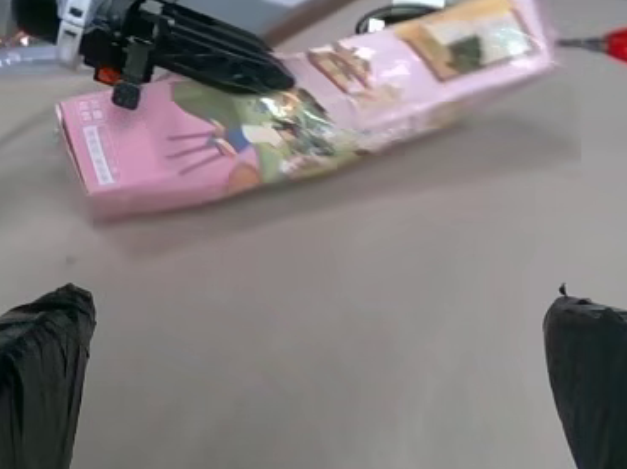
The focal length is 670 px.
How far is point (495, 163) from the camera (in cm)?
38.8
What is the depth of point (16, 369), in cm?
7.1
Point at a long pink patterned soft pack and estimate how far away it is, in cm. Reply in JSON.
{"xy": [197, 144], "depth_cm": 33.8}
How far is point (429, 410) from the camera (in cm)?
24.3
